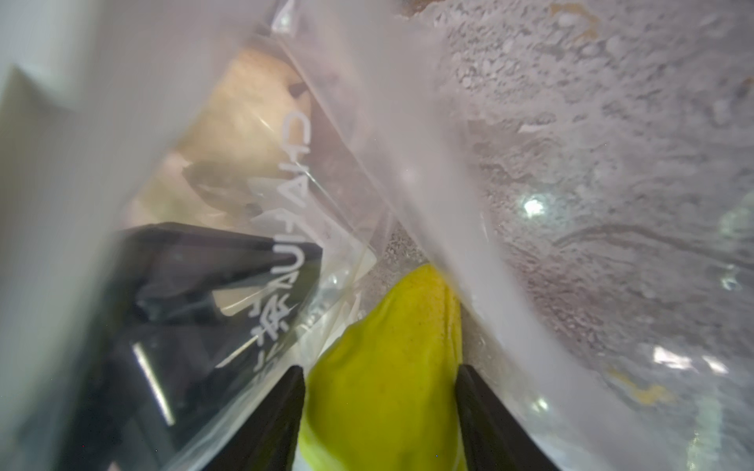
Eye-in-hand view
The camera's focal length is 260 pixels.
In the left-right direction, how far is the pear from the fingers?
Right by 0.3 centimeters
